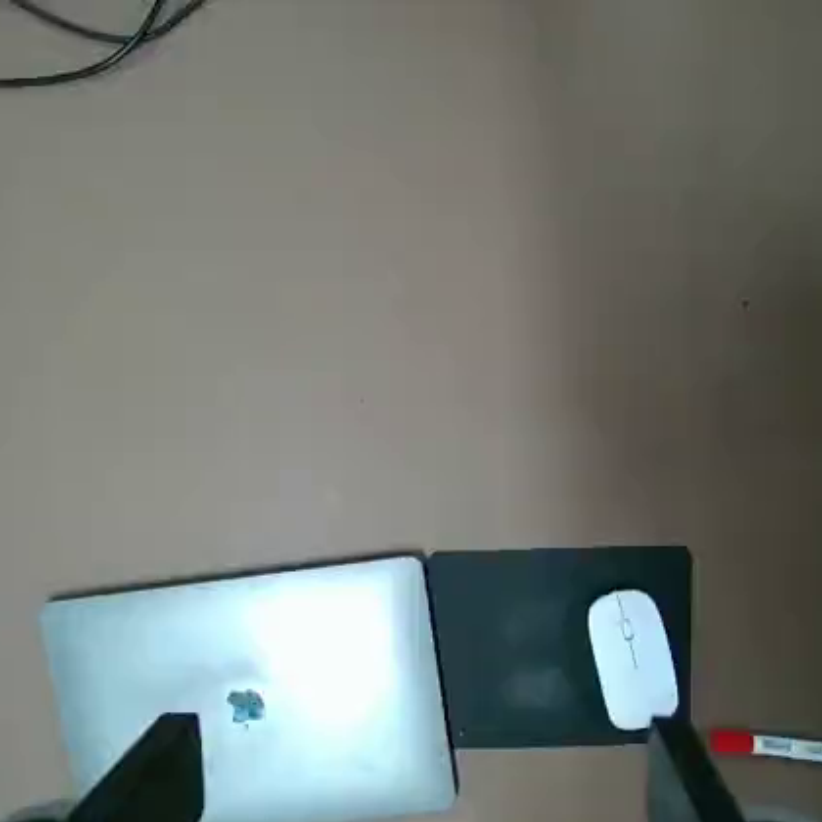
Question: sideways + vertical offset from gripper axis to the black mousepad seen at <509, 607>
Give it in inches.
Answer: The alignment correction needed for the black mousepad seen at <509, 607> in the end effector's frame is 1.2 in to the right and 4.1 in down.

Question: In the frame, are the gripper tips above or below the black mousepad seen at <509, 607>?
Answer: The gripper tips appear below the black mousepad seen at <509, 607> in the frame.

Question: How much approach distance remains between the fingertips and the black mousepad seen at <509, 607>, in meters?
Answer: Roughly 0.434 m.

